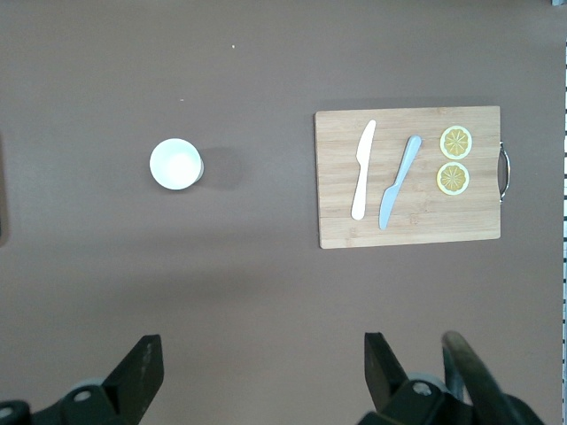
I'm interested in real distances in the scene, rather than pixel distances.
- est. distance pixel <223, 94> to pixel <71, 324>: 485 mm
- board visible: yes
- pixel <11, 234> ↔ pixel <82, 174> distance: 160 mm
